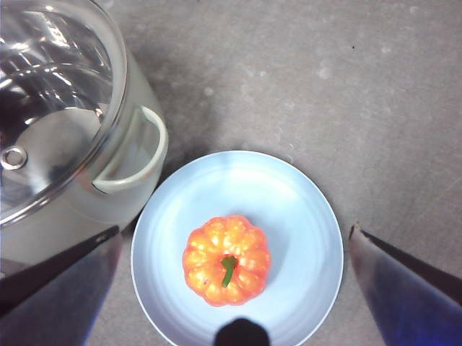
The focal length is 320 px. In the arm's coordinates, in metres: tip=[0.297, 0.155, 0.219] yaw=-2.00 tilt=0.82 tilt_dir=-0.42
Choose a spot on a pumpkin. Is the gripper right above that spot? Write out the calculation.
Pumpkin: pixel (225, 260)
Going straight down, the gripper lands at: (237, 282)
Error right in the picture ~ -0.010 m
Error up in the picture ~ 0.016 m
Picture right, in the arm's axes = (cos(yaw), sin(yaw)) = (cos(-2.00), sin(-2.00)) = (-0.416, -0.909)
Picture up, in the arm's axes = (-sin(yaw), cos(yaw)) = (0.909, -0.416)
Move = error right * picture right + error up * picture up = -0.010 * (-0.416, -0.909) + 0.016 * (0.909, -0.416) = (0.019, 0.002) m
New position = tip + move = (0.297, 0.155) + (0.019, 0.002) = (0.316, 0.157) m
Length of the move = sqrt(0.019**2 + 0.002**2) = 0.019 m
Lined up (within 0.02 m)? 0.019 < 0.02, so yes
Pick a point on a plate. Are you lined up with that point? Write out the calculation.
Plate: pixel (289, 202)
Going straight down, the gripper lands at: (237, 282)
Error right in the picture ~ 0.054 m
Error up in the picture ~ 0.085 m
Picture right, in the arm's axes = (cos(yaw), sin(yaw)) = (cos(-2.00), sin(-2.00)) = (-0.416, -0.909)
Picture up, in the arm's axes = (-sin(yaw), cos(yaw)) = (0.909, -0.416)
Move = error right * picture right + error up * picture up = 0.054 * (-0.416, -0.909) + 0.085 * (0.909, -0.416) = (0.055, -0.084) m
New position = tip + move = (0.297, 0.155) + (0.055, -0.084) = (0.352, 0.071) m
Length of the move = sqrt(0.055**2 + (-0.084)**2) = 0.100 m
Lined up (within 0.02 m)? 0.100 >= 0.02, so no
